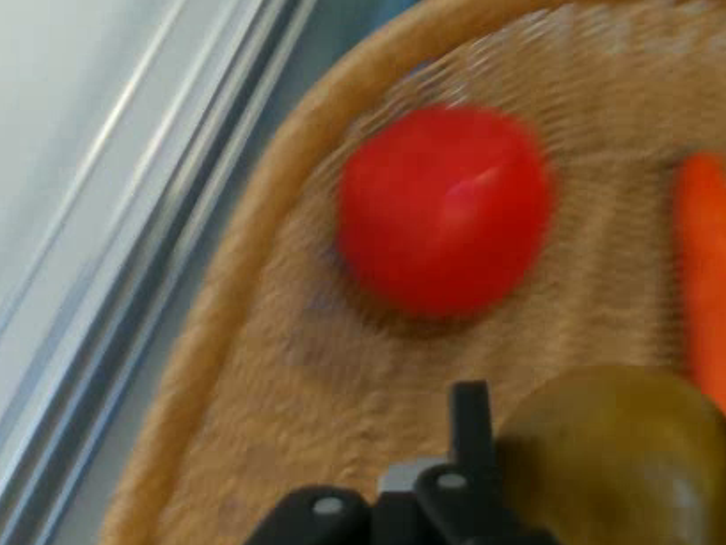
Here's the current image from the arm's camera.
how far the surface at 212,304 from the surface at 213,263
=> 16 millimetres
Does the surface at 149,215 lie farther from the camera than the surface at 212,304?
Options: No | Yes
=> Yes
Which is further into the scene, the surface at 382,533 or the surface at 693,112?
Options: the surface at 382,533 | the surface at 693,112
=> the surface at 693,112
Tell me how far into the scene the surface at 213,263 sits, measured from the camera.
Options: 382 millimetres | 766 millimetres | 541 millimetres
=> 382 millimetres
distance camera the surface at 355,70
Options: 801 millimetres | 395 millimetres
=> 395 millimetres
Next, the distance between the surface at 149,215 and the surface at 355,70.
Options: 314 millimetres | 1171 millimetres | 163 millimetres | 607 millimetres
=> 163 millimetres
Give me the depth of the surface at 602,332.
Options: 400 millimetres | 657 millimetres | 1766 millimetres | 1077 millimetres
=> 400 millimetres
